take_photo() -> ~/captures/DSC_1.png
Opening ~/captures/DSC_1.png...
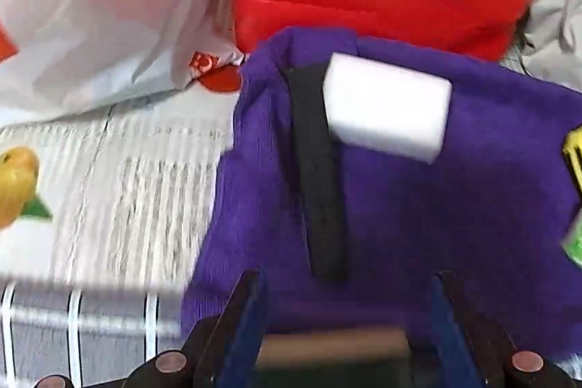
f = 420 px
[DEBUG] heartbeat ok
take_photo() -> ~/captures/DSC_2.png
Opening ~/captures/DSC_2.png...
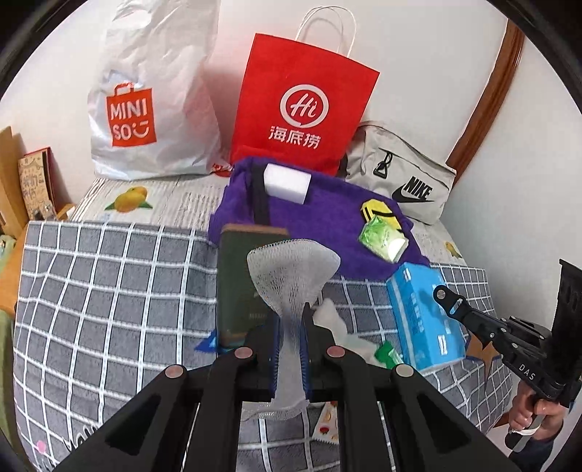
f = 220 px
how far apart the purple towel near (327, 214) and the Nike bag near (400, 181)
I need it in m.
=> 0.206 metres
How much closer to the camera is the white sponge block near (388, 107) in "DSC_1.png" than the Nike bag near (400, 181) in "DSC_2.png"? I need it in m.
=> 0.183 metres
